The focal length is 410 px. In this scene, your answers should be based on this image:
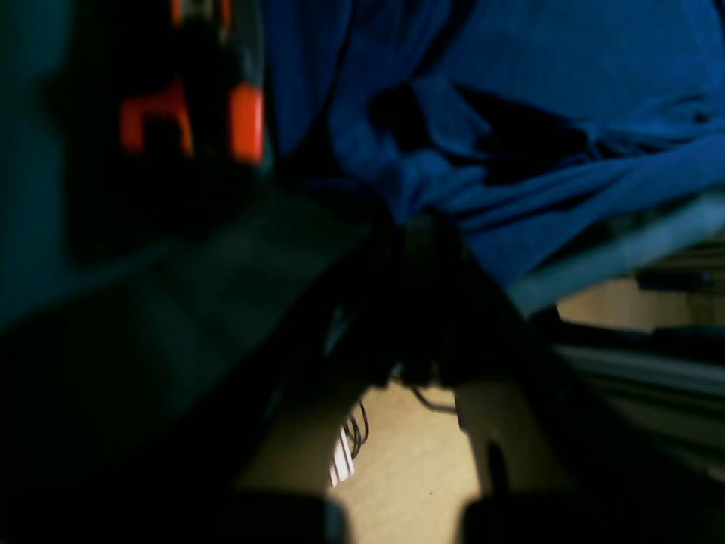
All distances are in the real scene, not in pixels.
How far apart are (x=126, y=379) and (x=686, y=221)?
43.1 centimetres

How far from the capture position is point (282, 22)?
0.564 feet

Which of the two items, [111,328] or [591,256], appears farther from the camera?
[591,256]

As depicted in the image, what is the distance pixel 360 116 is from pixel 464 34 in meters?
0.089

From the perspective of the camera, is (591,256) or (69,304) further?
(591,256)

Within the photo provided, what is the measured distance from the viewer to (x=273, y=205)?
165 millimetres

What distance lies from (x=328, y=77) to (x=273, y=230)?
74 mm

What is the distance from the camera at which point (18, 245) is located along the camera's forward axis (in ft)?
0.448

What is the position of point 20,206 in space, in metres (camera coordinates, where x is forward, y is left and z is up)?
(0.136, 0.103, 0.020)

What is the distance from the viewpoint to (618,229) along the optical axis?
0.947 ft

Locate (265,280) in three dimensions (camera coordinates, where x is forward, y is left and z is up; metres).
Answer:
(0.155, 0.035, -0.003)

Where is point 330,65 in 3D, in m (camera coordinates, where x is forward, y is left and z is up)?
(0.181, 0.013, 0.089)

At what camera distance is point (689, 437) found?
10.60 inches

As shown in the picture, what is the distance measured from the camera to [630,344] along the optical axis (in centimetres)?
32.7

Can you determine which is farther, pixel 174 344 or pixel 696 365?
pixel 696 365

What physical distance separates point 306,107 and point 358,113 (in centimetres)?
2.3

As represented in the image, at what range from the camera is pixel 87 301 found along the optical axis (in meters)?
0.145

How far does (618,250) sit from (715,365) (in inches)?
4.23

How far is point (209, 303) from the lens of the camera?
0.153m

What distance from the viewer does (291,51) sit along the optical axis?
174mm

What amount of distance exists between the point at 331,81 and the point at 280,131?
1.30 inches
